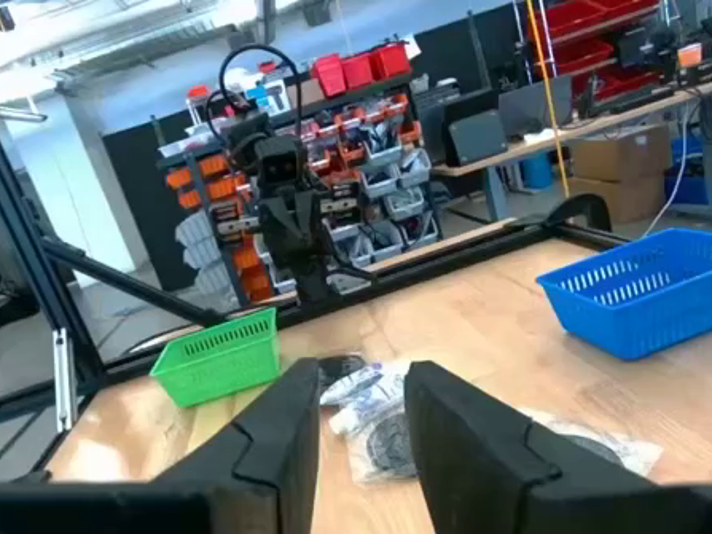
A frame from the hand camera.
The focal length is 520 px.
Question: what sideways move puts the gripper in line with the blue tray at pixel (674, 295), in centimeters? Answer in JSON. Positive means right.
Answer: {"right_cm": 27.0}

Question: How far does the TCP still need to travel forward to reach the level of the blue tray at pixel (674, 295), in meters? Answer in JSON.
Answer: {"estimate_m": 0.272}

